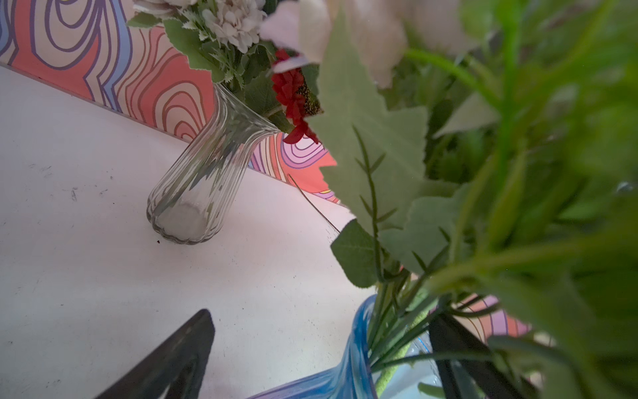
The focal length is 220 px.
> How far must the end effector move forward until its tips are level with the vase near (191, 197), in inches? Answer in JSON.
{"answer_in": 7.8}
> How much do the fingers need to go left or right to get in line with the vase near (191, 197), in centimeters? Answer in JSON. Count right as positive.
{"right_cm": -16.8}
